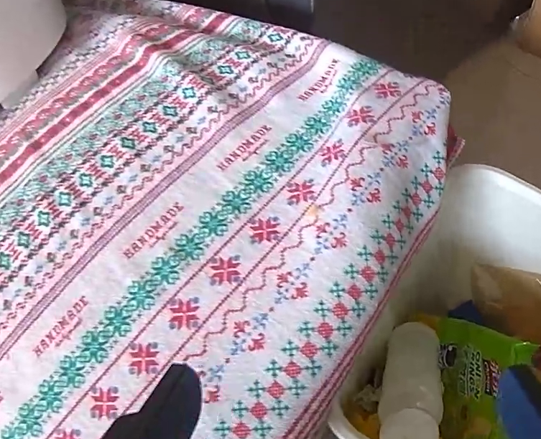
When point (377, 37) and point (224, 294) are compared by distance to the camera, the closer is point (224, 294).
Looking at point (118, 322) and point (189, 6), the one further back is point (189, 6).
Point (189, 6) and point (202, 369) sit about 33.6 cm from each other.
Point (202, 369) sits 18.5 cm from the camera.
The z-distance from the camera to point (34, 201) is 25.6 cm.
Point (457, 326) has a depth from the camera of 37.3 cm.
